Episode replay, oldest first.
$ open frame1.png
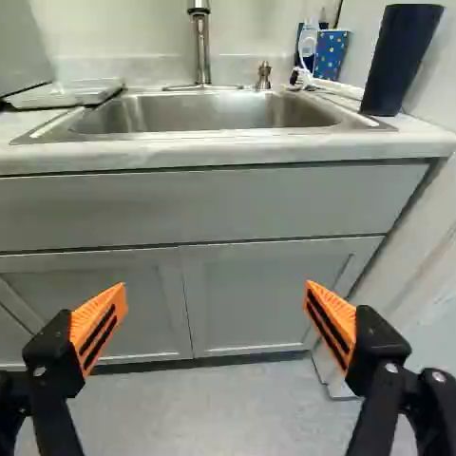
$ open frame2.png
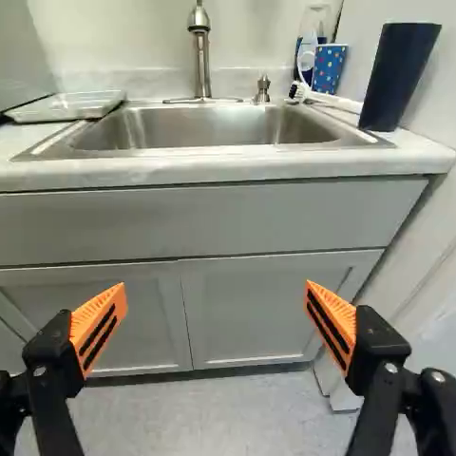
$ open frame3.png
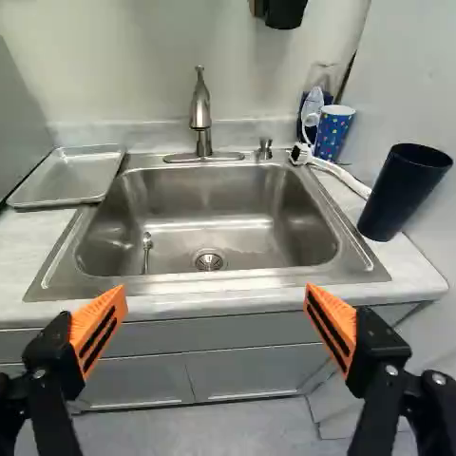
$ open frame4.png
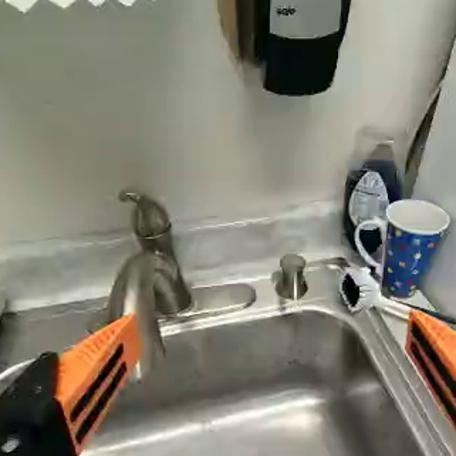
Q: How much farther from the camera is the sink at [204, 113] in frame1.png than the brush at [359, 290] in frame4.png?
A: 0.216 meters
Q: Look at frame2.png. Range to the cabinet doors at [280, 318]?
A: about 0.673 meters
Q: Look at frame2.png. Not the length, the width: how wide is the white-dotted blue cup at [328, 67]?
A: about 0.079 meters
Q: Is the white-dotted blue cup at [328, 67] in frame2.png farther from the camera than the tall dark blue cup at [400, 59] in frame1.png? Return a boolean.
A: true
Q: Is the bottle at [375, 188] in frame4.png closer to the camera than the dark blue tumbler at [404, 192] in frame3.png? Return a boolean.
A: false
